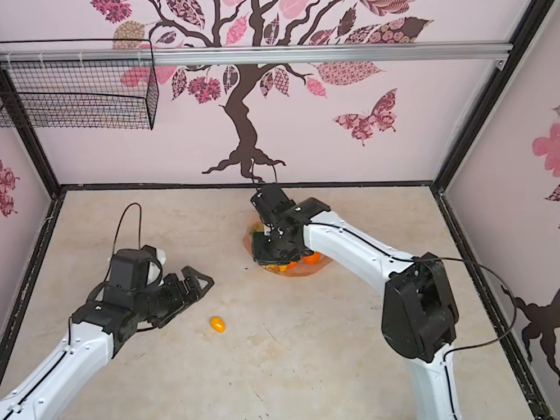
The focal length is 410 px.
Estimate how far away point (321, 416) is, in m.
0.828
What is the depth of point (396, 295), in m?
0.534
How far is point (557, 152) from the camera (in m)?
0.841
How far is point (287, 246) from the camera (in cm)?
78.8
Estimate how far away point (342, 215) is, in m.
1.167
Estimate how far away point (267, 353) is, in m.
0.906
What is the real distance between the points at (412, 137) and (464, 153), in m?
0.148
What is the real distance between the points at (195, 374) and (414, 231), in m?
0.704
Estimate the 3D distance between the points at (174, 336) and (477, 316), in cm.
71.5
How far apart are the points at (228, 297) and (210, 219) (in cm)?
25.8
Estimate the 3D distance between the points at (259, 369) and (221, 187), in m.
0.571
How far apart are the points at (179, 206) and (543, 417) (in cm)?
99.3
